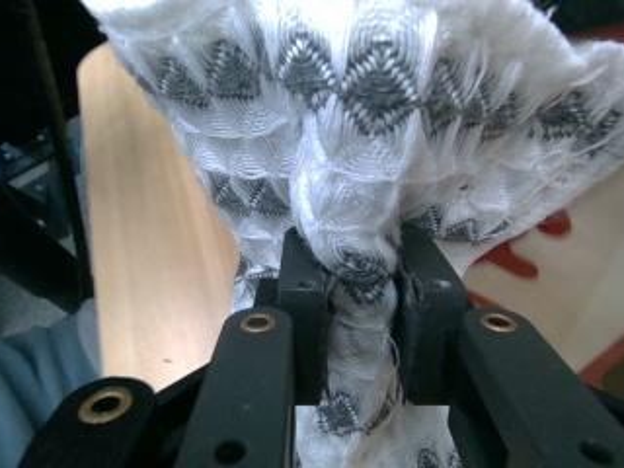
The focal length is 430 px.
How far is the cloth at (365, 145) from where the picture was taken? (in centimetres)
7.1

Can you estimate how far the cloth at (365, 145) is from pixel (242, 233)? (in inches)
1.6

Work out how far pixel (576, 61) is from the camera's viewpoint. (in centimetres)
7.2

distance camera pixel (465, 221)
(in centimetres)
9.1

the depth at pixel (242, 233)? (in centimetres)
9.9

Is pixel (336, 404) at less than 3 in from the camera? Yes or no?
No.

